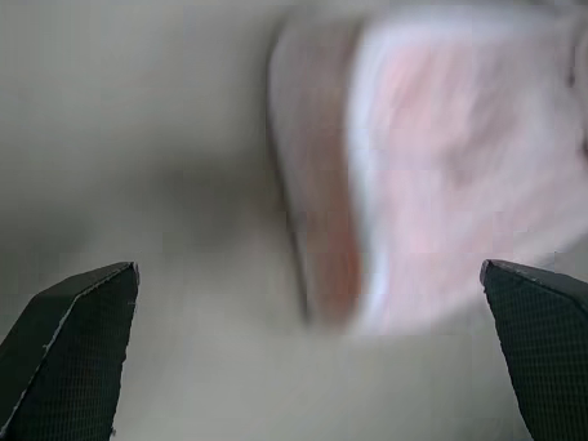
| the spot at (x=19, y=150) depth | 11.2 centimetres |
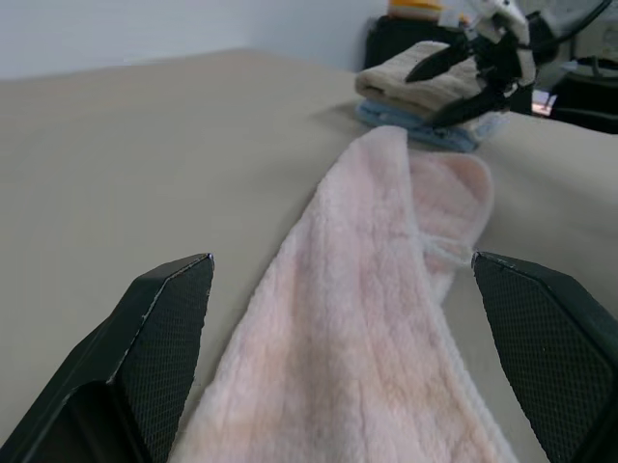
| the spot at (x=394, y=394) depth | 17.4 centimetres |
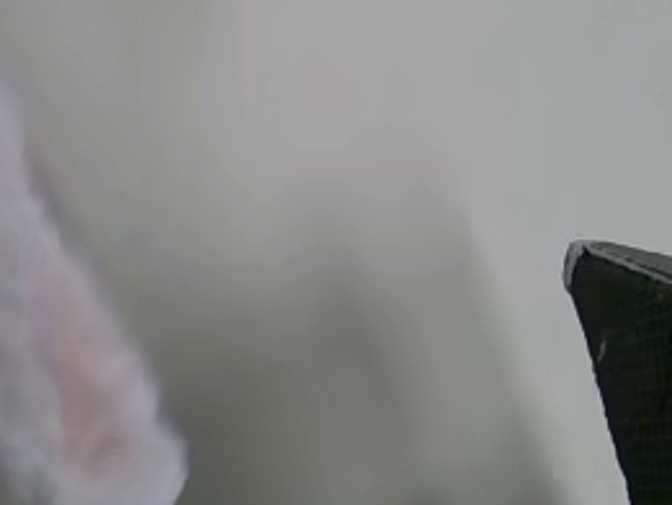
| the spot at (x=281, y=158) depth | 19.9 centimetres |
